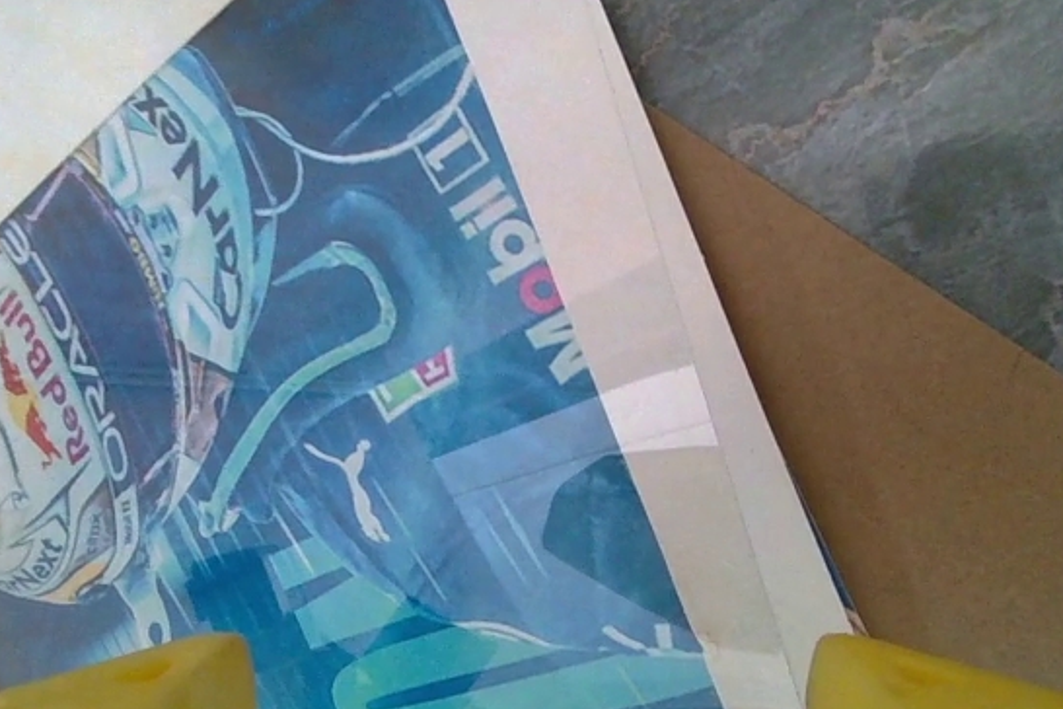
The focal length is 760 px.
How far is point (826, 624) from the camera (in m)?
0.120
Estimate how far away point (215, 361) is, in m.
0.176
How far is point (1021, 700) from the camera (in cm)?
7.3
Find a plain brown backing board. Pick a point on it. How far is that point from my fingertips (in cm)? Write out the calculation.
Where the fingertips would meet: at (530, 671), depth ≈ 9.3 cm
Plain brown backing board: at (972, 484), depth ≈ 10.7 cm
Ahead = object depth - fingertip depth = 10.7 - 9.3 = 1.4 cm
Right of the fingertips ≈ 6.3 cm
Down from the fingertips ≈ -2.1 cm
Distance = √(ahead² + right² + down²) = √(1.4² + 6.3² + (-2.1)²) = 6.8 cm
